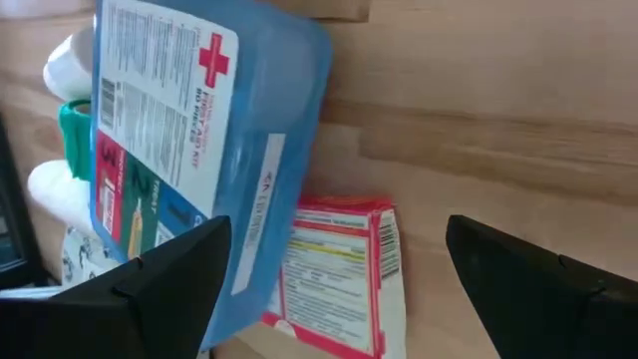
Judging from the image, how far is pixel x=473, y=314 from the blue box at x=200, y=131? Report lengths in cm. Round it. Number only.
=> 14
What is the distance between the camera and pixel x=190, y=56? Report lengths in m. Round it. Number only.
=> 0.12
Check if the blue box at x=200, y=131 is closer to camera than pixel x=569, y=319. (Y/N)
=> N
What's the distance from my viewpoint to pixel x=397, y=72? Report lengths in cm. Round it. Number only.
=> 13
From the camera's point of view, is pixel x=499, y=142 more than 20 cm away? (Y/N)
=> N
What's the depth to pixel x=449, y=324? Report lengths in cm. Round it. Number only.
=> 15
